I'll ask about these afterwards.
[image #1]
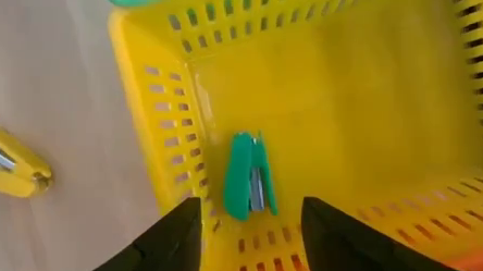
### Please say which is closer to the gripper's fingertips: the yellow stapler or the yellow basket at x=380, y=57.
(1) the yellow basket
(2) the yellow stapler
1

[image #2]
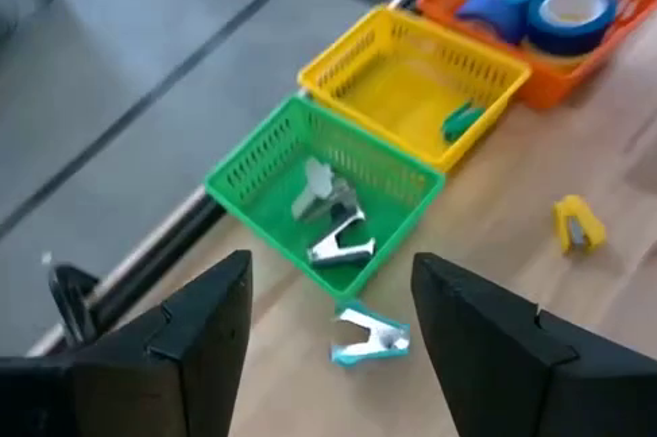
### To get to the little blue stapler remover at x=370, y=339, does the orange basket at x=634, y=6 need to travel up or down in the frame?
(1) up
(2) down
2

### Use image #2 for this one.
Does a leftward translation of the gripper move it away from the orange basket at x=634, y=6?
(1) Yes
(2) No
1

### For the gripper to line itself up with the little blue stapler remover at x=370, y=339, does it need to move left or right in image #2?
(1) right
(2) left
1

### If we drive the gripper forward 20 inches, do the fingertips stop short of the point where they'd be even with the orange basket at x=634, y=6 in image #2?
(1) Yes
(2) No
2

